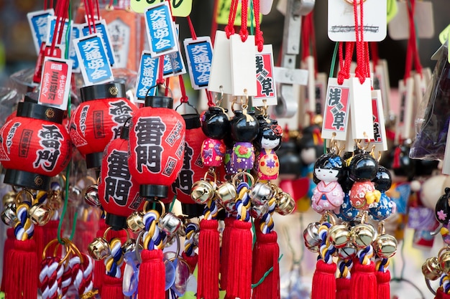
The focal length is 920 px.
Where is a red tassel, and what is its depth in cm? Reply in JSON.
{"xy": [226, 252], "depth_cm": 40.7}
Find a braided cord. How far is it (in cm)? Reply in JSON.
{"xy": [114, 259], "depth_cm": 42.5}
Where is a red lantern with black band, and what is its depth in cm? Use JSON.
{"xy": [156, 146], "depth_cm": 39.0}
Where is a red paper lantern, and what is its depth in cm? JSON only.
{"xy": [118, 183], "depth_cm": 41.3}
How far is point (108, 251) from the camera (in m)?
0.420
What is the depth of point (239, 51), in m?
0.411
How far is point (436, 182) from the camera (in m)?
0.530
